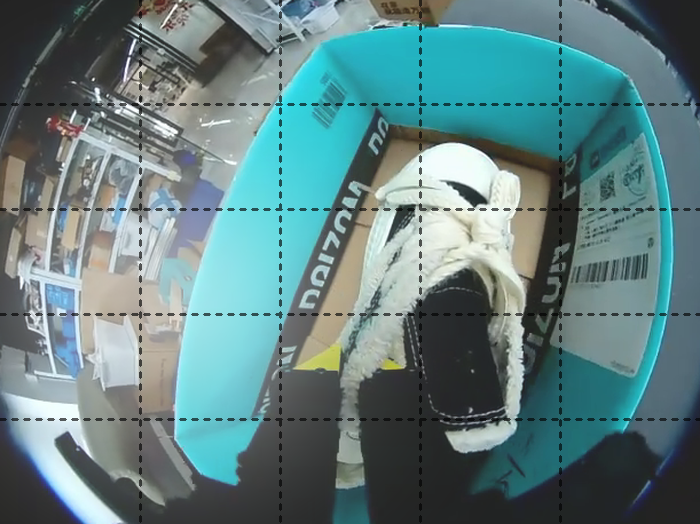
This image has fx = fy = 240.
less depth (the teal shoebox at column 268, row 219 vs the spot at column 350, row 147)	The teal shoebox at column 268, row 219
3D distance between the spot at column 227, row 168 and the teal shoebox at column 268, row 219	205.2 cm
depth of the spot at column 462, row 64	10.7 cm
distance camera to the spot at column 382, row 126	20.5 cm
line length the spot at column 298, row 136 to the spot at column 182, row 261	140.6 cm
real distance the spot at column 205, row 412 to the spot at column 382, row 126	29.9 cm
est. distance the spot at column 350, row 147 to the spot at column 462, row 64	11.1 cm
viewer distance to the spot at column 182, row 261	117.8 cm
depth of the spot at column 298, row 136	14.2 cm
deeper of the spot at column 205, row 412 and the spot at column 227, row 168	The spot at column 227, row 168
